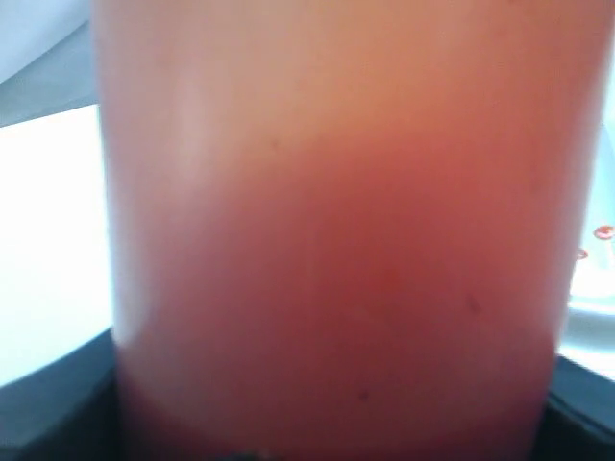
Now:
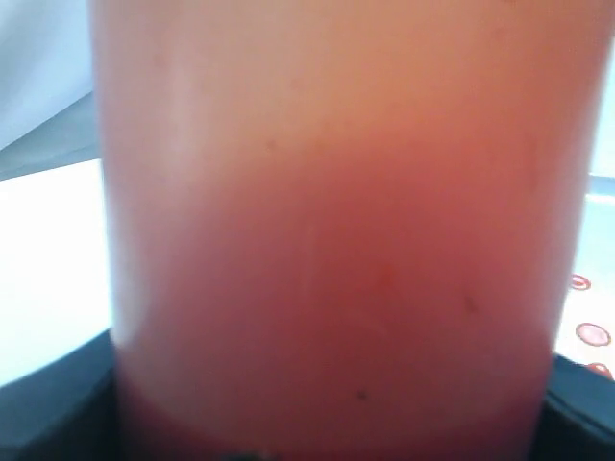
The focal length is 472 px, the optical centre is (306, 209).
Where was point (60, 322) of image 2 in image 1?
[26, 274]
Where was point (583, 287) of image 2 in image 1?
hidden
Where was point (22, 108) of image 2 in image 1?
out of view
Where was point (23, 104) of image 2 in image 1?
out of view
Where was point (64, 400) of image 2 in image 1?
on the gripper
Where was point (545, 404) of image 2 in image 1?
on the gripper
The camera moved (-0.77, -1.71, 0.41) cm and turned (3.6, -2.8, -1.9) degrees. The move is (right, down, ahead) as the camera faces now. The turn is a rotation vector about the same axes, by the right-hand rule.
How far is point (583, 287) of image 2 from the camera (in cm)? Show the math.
Same point in image 1: hidden, so can't triangulate
Estimated depth ≈ 26.7 cm
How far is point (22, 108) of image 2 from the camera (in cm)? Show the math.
Same point in image 1: out of view, so can't triangulate
Estimated depth ≈ 86.4 cm
